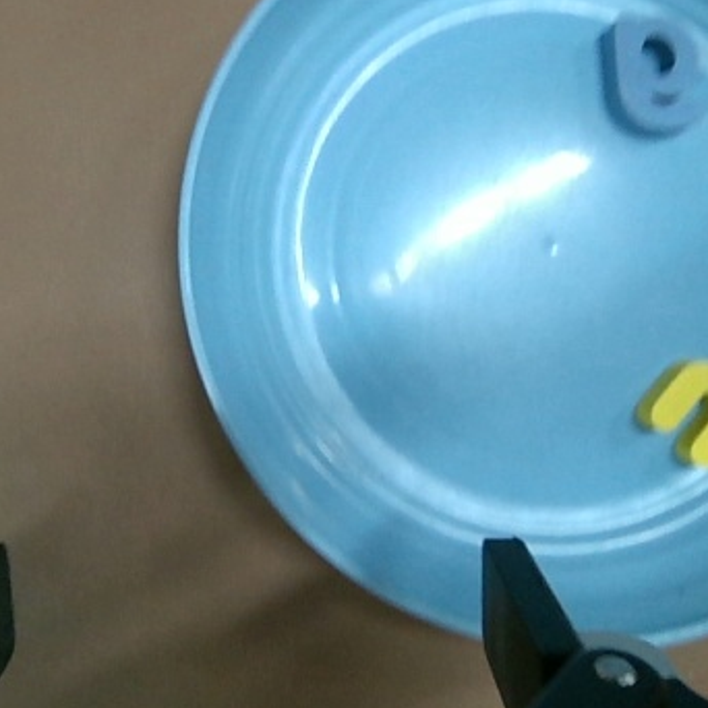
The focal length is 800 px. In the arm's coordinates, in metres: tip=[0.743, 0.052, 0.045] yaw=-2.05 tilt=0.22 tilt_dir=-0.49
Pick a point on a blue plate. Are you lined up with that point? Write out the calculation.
Blue plate: at (464, 276)
Spot straight below the gripper: (257, 505)
Gap right in the image ≈ 0.057 m
Gap up in the image ≈ 0.060 m
Image right, in the arm's axes = (cos(yaw), sin(yaw)) = (cos(-2.05), sin(-2.05)) = (-0.461, -0.887)
Image up, in the arm's axes = (-sin(yaw), cos(yaw)) = (0.887, -0.461)
Move = gap right · image right + gap up · image up = 0.057 · (-0.461, -0.887) + 0.060 · (0.887, -0.461) = (0.027, -0.078) m
Goal = tip + move = (0.743, 0.052) + (0.027, -0.078) = (0.770, -0.026) m
Distance to move = √(0.027² + (-0.078)²) = 0.083 m
Lined up (within 0.02 m)? 0.083 ≥ 0.02, so no
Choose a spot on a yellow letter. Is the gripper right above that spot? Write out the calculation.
Yellow letter: at (696, 410)
Spot straight below the gripper: (257, 505)
Gap right in the image ≈ 0.117 m
Gap up in the image ≈ 0.024 m
Image right, in the arm's axes = (cos(yaw), sin(yaw)) = (cos(-2.05), sin(-2.05)) = (-0.461, -0.887)
Image up, in the arm's axes = (-sin(yaw), cos(yaw)) = (0.887, -0.461)
Move = gap right · image right + gap up · image up = 0.117 · (-0.461, -0.887) + 0.024 · (0.887, -0.461) = (-0.033, -0.115) m
Goal = tip + move = (0.743, 0.052) + (-0.033, -0.115) = (0.710, -0.063) m
Distance to move = √((-0.033)² + (-0.115)²) = 0.120 m
Lined up (within 0.02 m)? 0.120 ≥ 0.02, so no
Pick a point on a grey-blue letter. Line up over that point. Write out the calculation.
Grey-blue letter: at (653, 75)
Spot straight below the gripper: (257, 505)
Gap right in the image ≈ 0.109 m
Gap up in the image ≈ 0.114 m
Image right, in the arm's axes = (cos(yaw), sin(yaw)) = (cos(-2.05), sin(-2.05)) = (-0.461, -0.887)
Image up, in the arm's axes = (-sin(yaw), cos(yaw)) = (0.887, -0.461)
Move = gap right · image right + gap up · image up = 0.109 · (-0.461, -0.887) + 0.114 · (0.887, -0.461) = (0.051, -0.149) m
Goal = tip + move = (0.743, 0.052) + (0.051, -0.149) = (0.794, -0.097) m
Distance to move = √(0.051² + (-0.149)²) = 0.157 m
Lined up already (within 0.02 m)? 0.157 ≥ 0.02, so no
